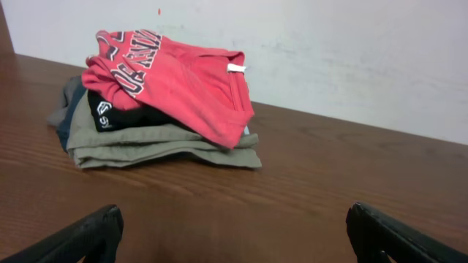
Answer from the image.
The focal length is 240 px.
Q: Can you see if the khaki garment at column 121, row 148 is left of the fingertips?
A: yes
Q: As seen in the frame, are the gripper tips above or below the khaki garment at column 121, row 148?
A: below
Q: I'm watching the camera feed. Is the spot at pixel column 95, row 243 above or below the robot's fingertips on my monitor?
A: below
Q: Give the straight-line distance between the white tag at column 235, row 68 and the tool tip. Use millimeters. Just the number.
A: 297
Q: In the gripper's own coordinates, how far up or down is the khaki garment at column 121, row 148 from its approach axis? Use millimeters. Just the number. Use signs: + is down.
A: 83
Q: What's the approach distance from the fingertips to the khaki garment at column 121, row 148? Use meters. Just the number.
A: 0.196
